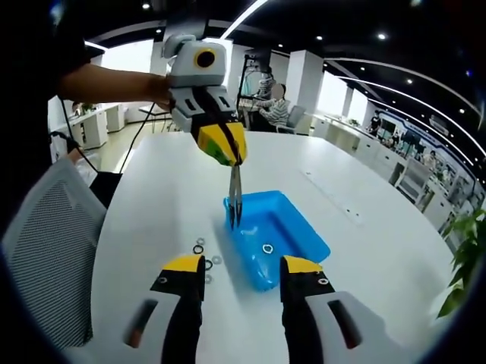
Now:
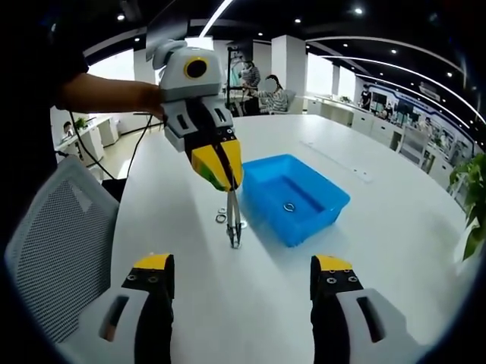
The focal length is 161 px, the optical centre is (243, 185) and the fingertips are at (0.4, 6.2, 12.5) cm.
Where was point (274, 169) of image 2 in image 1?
[262, 204]
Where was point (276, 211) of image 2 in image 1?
[254, 251]
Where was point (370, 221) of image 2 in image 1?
[349, 272]
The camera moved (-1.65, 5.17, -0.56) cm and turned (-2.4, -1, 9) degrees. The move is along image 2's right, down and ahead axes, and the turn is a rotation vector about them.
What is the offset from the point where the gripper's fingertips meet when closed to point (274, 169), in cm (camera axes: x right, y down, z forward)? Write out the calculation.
Same point in image 1: (262, 204)
Lens distortion: small
Corrected for the turn = (262, 204) rotated by (2.4, 1, -9) degrees = (267, 194)
Disparity in y = 194 - 169 = 25 px
Pixels from centre = 194 - 185 = 9 px
Depth = (focal length * move down - pixels from centre * move ahead) / disparity = (161 * 5.17 - 9 * (-0.56)) / 25 = (832.37 - (-5.04)) / 25 = 837.41 / 25 = 33.5 cm
Right of the camera = (x - centre x) * depth / focal length = (274 - 243) * 33.5 / 161 = 6.5 cm
Down from the camera = (y - centre y) * depth / focal length = (169 - 185) * 33.5 / 161 = -3.3 cm
Offset = (right, down, depth) - fingertips = (6.5, -3.3, 33.5) - (0.4, 6.2, 12.5) = (6.1, -9.5, 21.0) cm
Between the fingers? no
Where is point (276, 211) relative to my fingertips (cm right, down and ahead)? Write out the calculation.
Same point in image 1: (254, 251)
Lens distortion: too large to triangulate
Depth ~ 20.9 cm
Right of the camera = (x - centre x) * depth / focal length = (276 - 243) * 20.9 / 161 = 4.3 cm
Down from the camera = (y - centre y) * depth / focal length = (211 - 185) * 20.9 / 161 = 3.4 cm
Offset = (right, down, depth) - fingertips = (4.3, 3.4, 20.9) - (0.4, 6.2, 12.5) = (3.9, -2.8, 8.4) cm
Between the fingers? no
